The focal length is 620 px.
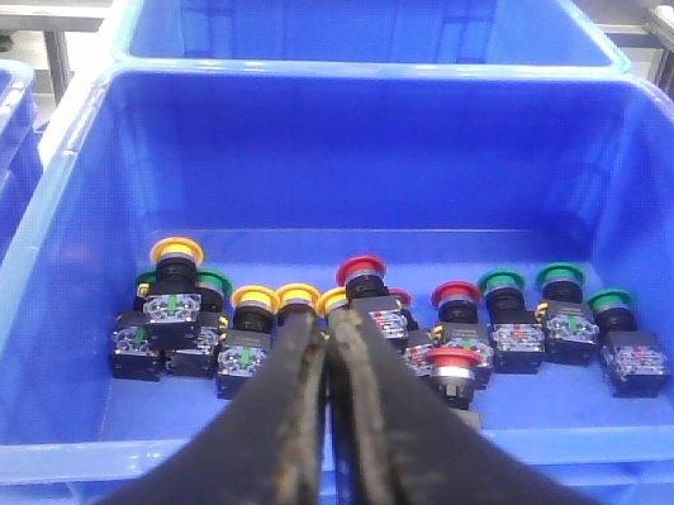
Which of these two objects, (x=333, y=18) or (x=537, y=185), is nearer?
(x=537, y=185)

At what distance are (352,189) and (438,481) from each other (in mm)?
480

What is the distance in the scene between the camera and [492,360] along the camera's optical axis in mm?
454

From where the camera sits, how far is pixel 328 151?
512 mm

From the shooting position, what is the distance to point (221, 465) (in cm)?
7.2

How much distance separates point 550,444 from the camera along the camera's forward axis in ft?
0.84

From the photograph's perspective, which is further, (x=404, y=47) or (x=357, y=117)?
(x=404, y=47)

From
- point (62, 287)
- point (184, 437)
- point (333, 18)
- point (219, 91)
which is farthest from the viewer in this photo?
point (333, 18)

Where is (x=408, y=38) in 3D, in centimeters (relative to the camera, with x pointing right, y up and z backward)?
(9.2, 27.4, -78.2)

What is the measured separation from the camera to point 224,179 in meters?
0.52

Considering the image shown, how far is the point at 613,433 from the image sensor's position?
260mm

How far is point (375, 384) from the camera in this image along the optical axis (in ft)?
0.31

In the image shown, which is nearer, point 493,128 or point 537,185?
point 493,128

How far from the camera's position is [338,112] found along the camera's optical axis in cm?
48.7

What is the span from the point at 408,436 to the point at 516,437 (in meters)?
0.20

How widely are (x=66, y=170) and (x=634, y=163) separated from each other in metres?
0.42

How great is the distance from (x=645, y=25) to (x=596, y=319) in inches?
35.10

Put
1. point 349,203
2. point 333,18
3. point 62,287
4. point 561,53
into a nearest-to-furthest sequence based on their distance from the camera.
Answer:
1. point 62,287
2. point 349,203
3. point 561,53
4. point 333,18

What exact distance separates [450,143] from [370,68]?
0.10m

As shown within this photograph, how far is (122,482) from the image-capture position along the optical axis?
0.25 metres

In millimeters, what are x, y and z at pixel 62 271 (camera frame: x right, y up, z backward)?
(-151, -10, -344)

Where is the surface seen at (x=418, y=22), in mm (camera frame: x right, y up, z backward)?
(103, 290, -768)

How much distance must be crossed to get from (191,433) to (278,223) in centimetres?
20.9
